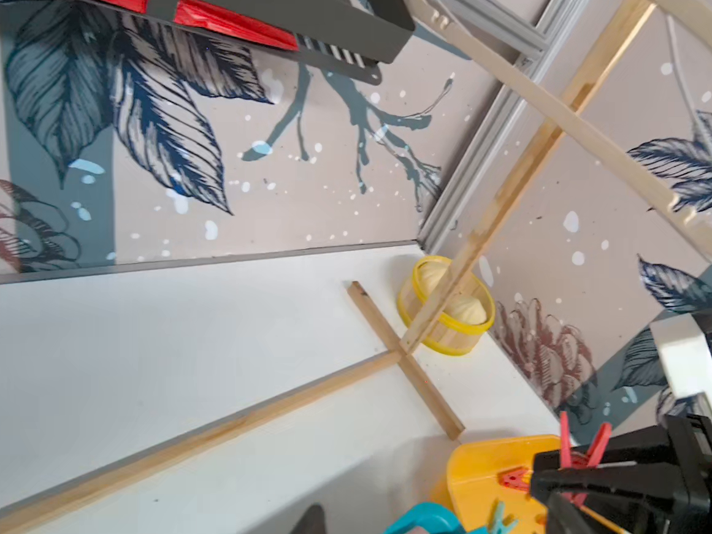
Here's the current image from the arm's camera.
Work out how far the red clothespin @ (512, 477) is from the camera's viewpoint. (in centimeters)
52.4 cm
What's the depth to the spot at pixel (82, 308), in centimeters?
50.3 cm
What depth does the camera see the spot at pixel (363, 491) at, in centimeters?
45.7 cm
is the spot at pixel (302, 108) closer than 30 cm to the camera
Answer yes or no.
no
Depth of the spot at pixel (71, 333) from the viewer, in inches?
18.9 in
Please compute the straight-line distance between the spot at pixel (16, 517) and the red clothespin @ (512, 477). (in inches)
19.7 in
